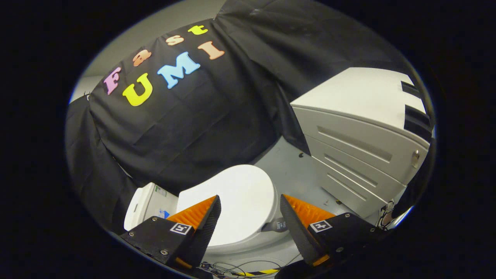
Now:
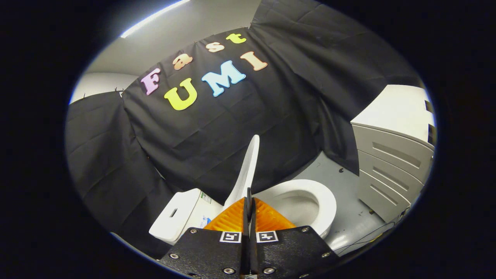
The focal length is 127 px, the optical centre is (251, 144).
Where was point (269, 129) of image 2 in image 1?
[224, 116]
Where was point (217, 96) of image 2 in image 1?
[171, 88]
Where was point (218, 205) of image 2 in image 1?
[173, 198]
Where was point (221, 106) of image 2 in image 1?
[175, 98]
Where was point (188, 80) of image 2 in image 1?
[145, 75]
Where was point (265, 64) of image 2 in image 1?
[221, 52]
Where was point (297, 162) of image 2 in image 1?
[256, 148]
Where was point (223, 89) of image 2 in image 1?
[177, 80]
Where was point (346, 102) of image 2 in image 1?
[301, 86]
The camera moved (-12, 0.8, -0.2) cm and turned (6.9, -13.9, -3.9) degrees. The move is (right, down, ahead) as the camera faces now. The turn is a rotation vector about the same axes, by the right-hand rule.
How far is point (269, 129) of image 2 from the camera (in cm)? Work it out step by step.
In image 1: (224, 116)
Lens distortion: too large to triangulate
Estimated depth ~ 111.2 cm
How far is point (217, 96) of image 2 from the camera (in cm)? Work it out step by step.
In image 1: (171, 88)
Lens distortion: too large to triangulate
Estimated depth ~ 105.0 cm
